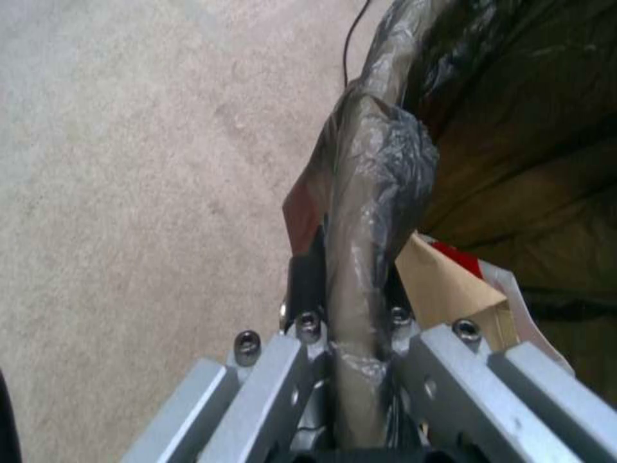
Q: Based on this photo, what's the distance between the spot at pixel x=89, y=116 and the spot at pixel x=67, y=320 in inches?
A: I get 13.8 in.
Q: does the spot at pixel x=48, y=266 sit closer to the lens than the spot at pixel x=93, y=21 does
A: yes
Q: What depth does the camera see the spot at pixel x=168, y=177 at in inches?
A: Its depth is about 22.0 in.
